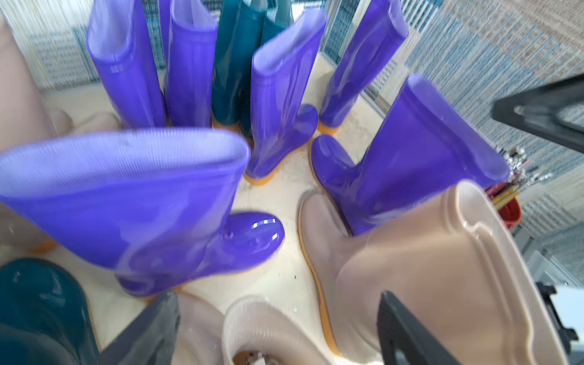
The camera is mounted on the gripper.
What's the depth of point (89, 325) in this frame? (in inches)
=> approximately 13.0 inches
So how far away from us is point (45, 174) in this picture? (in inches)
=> approximately 6.3 inches
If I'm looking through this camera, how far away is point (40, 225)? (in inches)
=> approximately 6.8 inches
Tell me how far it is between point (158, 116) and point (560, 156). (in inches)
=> approximately 29.4 inches
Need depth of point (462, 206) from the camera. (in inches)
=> approximately 9.6 inches
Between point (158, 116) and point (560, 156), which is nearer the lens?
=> point (158, 116)
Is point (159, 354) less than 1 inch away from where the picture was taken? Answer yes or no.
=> no
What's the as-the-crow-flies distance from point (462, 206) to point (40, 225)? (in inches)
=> approximately 13.2 inches
